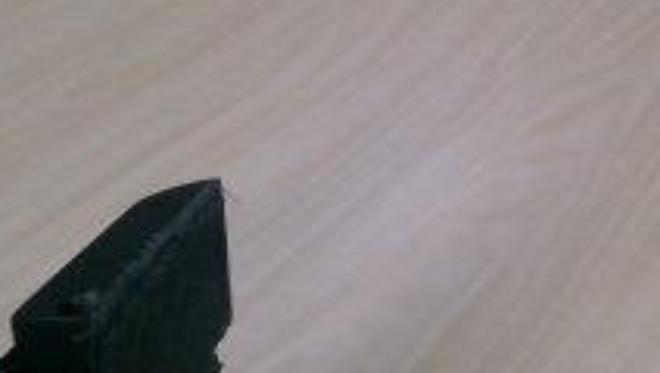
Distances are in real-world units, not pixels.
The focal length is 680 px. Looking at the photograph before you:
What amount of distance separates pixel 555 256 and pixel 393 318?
76mm

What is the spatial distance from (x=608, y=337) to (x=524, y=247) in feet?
0.166

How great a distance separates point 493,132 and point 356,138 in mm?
66

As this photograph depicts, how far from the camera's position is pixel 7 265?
284 millimetres

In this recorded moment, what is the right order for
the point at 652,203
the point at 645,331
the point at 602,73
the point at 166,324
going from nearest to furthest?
the point at 166,324 < the point at 645,331 < the point at 652,203 < the point at 602,73

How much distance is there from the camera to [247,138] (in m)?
0.317

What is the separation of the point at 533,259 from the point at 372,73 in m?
0.125

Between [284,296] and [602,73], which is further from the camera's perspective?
[602,73]

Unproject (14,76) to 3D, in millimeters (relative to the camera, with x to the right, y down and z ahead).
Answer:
(-146, -52, 337)

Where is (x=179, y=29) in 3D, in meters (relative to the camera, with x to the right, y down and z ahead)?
(-0.075, -0.080, 0.354)

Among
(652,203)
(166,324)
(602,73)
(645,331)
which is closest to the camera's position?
(166,324)

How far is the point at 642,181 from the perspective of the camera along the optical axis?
0.994 feet

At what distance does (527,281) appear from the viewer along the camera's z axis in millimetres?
276

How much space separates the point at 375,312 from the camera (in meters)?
0.270

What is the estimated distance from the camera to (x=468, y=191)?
0.300m

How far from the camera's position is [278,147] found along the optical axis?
0.314 m

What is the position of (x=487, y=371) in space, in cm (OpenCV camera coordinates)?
(6.1, 7.2, 25.6)

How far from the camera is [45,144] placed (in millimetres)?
316

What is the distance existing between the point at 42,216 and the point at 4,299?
37 millimetres

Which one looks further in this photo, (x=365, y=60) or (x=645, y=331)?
(x=365, y=60)

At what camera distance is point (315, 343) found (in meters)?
0.263

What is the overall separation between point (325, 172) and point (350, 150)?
0.016m

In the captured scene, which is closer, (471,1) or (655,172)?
(655,172)
